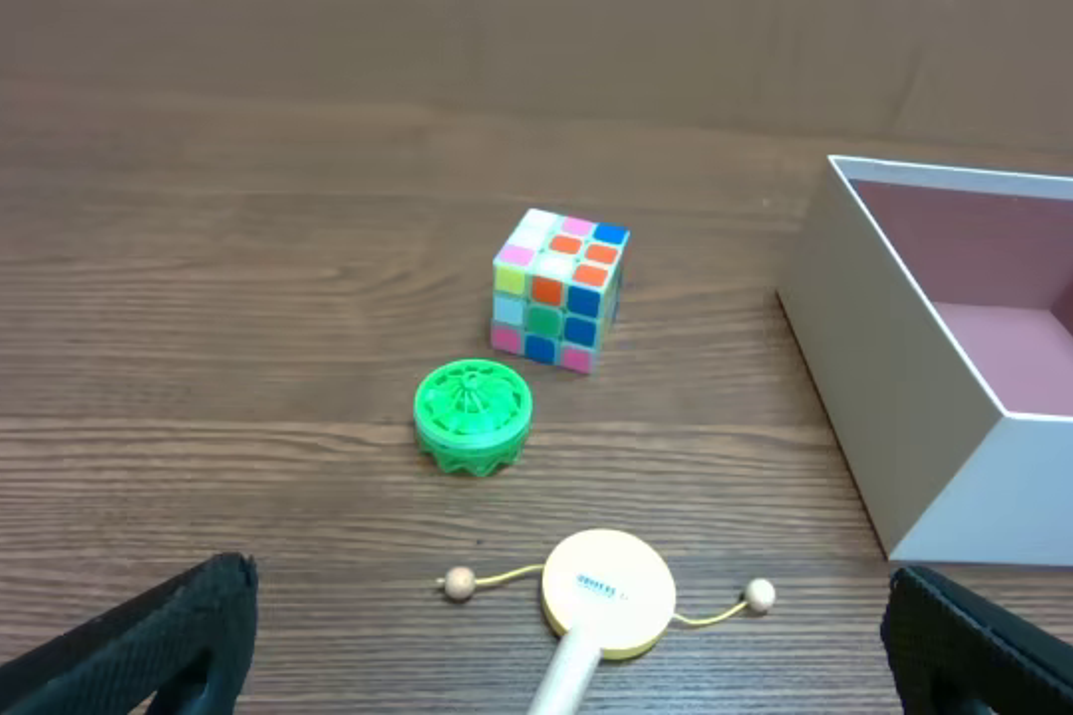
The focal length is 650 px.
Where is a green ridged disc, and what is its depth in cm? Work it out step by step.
Pixel: (471, 414)
Edges: (414, 417), (531, 417)
Apparent size = 531 − 414 = 117 px
Actual size ≈ 5.0 cm
Depth = focal length × actual size / apparent size = 650 × 5.0 / 117 = 27.8 cm
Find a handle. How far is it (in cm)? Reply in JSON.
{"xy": [567, 676], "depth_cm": 21.1}
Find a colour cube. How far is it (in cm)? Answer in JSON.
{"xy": [561, 292], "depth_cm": 30.6}
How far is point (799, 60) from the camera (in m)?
0.57
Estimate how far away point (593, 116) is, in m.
0.59
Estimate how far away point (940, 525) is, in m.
0.26
